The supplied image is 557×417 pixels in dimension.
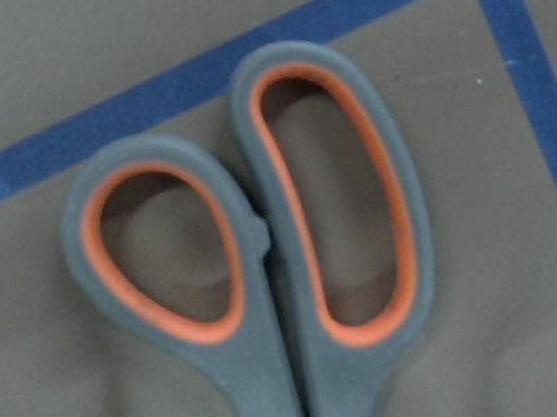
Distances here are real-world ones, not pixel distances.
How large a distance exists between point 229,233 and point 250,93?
3.0cm

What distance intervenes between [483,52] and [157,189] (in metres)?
0.082

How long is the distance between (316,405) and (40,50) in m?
0.100

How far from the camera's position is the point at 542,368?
156mm

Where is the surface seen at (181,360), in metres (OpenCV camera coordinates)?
(-0.021, 0.033, 0.138)

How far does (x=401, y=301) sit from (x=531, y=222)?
38 mm

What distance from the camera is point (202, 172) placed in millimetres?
135

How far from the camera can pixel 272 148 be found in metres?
0.139

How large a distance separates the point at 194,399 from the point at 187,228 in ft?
0.133

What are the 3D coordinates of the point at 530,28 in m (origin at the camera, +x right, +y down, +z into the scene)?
(0.058, -0.042, 0.151)

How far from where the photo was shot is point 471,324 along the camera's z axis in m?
0.154

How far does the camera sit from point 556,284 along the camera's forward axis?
6.10 inches

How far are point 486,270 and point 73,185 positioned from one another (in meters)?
0.097

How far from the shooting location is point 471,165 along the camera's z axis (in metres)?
0.151

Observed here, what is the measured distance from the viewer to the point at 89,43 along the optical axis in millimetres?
141

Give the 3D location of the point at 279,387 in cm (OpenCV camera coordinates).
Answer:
(0.0, 3.9, 13.8)

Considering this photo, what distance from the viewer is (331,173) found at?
0.483 ft

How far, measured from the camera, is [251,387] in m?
0.138
